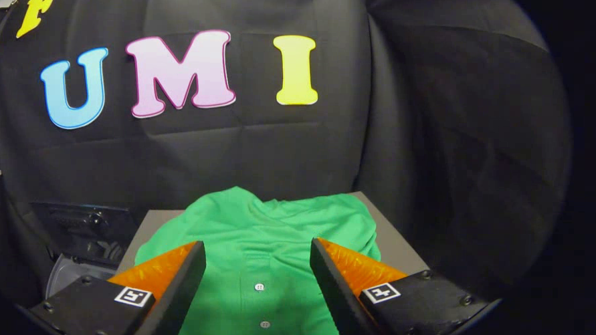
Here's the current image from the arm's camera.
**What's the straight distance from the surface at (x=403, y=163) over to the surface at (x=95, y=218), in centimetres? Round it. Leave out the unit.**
97

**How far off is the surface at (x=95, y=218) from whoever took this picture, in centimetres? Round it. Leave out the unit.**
28

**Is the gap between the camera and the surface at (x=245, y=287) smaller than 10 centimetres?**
No

